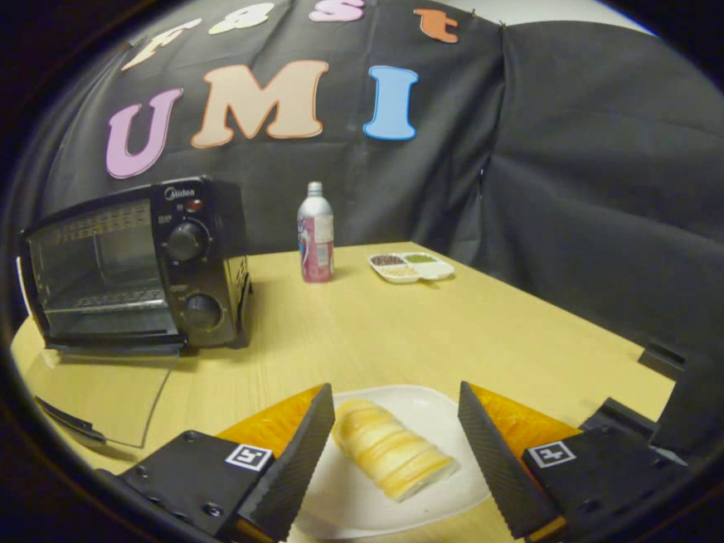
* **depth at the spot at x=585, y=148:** 48cm
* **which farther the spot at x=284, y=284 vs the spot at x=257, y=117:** The spot at x=257, y=117
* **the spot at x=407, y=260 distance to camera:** 58cm
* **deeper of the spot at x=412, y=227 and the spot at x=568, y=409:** The spot at x=412, y=227
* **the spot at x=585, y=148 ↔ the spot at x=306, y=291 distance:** 82cm
